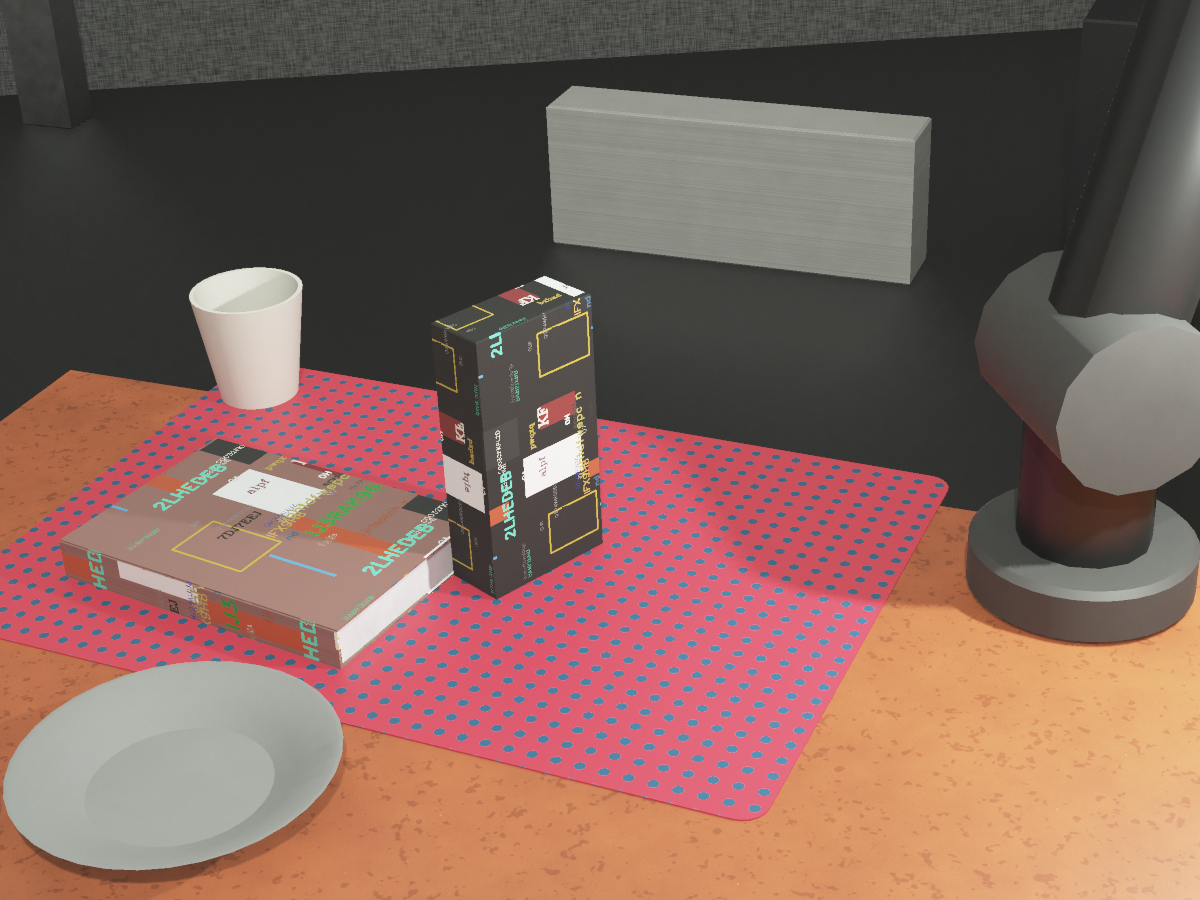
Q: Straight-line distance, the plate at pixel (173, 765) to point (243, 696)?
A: Straight-line distance, the plate at pixel (173, 765) to point (243, 696): 0.057 metres.
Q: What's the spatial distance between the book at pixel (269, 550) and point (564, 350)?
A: The direct distance between the book at pixel (269, 550) and point (564, 350) works out to 0.217 metres.
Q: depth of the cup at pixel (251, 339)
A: In camera coordinates, the cup at pixel (251, 339) has a depth of 1.370 metres.
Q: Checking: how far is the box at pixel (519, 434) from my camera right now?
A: The picture puts the box at pixel (519, 434) at a depth of 1.142 metres.
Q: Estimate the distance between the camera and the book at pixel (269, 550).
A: Judging by eye, the book at pixel (269, 550) is 1.186 metres from the camera.
